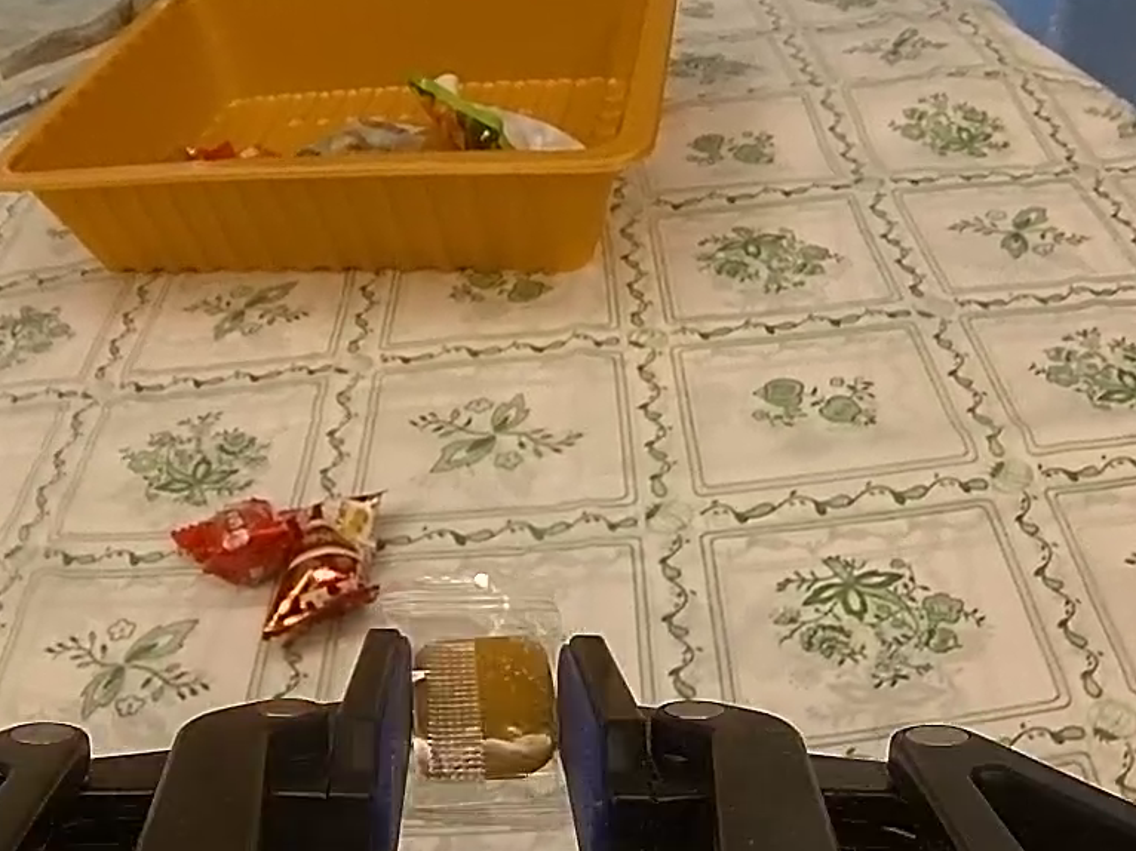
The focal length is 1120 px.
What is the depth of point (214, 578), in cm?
31.7
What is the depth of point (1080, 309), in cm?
35.2
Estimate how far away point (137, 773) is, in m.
0.088
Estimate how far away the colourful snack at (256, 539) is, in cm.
31.7
